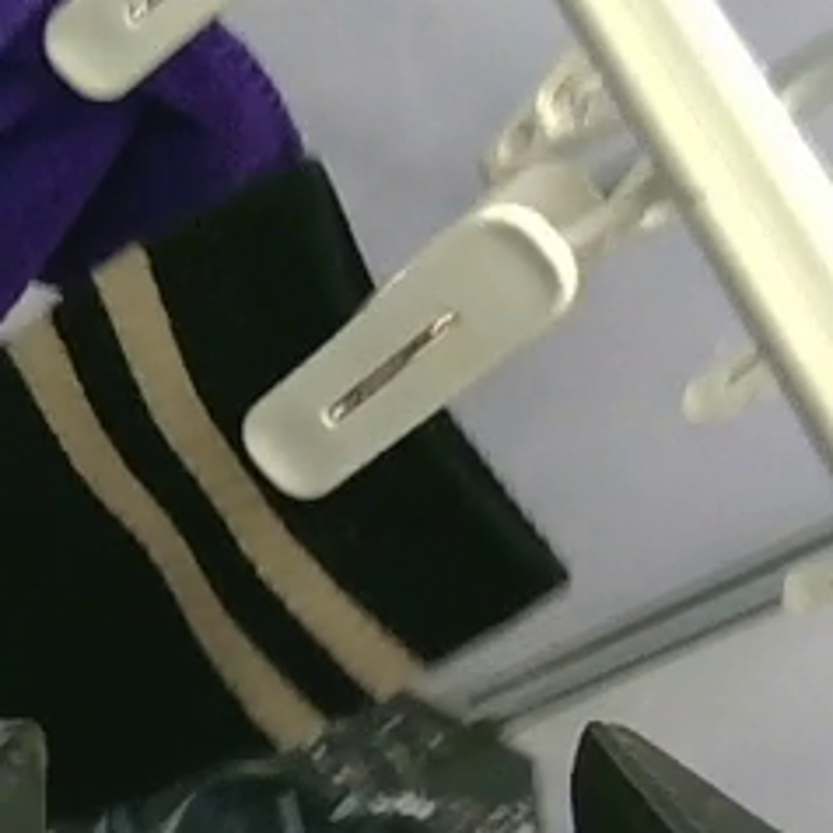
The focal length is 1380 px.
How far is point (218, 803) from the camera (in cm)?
60.7
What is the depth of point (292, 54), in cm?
54.4
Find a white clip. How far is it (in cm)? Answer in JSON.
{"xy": [491, 281], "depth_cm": 17.6}
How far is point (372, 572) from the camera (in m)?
0.208
